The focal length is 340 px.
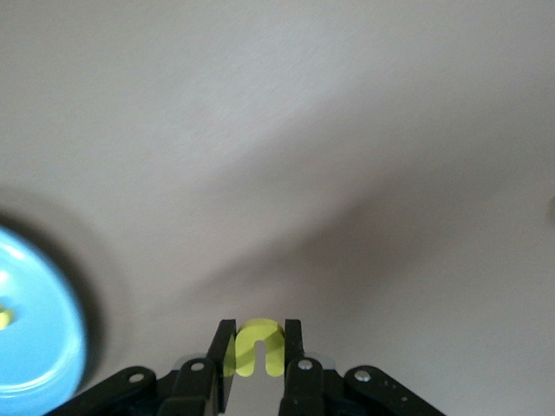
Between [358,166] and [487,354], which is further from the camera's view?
[487,354]

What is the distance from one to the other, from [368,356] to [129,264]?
0.21 m

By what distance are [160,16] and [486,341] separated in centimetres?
34.3

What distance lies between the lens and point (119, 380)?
10.7 centimetres

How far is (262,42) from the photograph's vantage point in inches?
8.66

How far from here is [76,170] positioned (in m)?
0.25

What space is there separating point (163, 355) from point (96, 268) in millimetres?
92

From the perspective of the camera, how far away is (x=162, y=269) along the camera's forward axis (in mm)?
264

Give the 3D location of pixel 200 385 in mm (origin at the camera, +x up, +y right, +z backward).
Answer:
(-54, -25, -104)

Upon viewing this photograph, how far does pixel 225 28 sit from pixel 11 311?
0.909 ft

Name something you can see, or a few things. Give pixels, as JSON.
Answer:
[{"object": "yellow arch letter", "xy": [257, 345]}]

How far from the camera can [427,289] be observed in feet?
0.85

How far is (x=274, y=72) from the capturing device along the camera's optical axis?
0.737ft

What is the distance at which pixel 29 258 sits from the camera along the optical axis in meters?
0.24

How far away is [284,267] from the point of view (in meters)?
0.26

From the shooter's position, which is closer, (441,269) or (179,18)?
(179,18)

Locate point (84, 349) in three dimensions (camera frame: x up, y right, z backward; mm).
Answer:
(-108, -153, -260)

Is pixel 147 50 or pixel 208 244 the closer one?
pixel 147 50
